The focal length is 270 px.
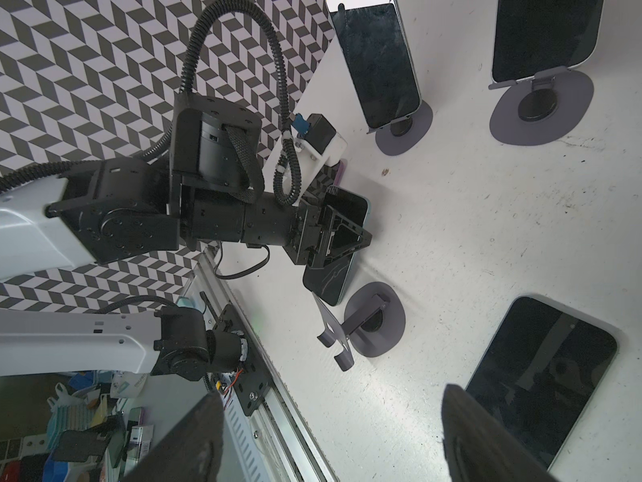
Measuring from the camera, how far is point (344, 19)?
0.309 meters

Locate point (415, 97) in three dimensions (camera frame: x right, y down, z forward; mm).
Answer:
(112, -158, 322)

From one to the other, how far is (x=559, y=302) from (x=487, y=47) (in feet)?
1.025

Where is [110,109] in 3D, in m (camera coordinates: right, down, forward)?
(-0.379, -0.220, 0.501)

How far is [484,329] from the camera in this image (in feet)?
0.831

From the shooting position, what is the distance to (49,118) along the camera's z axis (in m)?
0.463

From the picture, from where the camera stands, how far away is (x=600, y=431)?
0.604 ft

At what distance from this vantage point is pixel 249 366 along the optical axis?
1.429 ft

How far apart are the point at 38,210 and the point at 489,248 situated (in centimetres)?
40.1

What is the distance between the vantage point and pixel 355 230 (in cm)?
32.6

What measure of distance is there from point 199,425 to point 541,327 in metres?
0.266

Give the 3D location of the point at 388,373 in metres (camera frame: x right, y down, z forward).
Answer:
(0.077, 0.143, 0.297)

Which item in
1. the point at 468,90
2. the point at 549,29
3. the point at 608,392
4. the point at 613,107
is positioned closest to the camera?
the point at 608,392

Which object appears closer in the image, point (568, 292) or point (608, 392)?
point (608, 392)

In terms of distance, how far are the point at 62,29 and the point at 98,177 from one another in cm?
37.8

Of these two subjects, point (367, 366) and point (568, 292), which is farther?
point (367, 366)

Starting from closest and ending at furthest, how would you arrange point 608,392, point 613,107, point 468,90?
point 608,392 → point 613,107 → point 468,90

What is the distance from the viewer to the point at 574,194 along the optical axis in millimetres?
244

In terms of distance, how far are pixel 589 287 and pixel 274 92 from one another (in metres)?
0.659

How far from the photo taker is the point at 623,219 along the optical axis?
21.7cm

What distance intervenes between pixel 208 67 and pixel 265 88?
0.415ft

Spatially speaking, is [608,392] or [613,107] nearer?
[608,392]

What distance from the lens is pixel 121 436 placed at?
0.632 meters
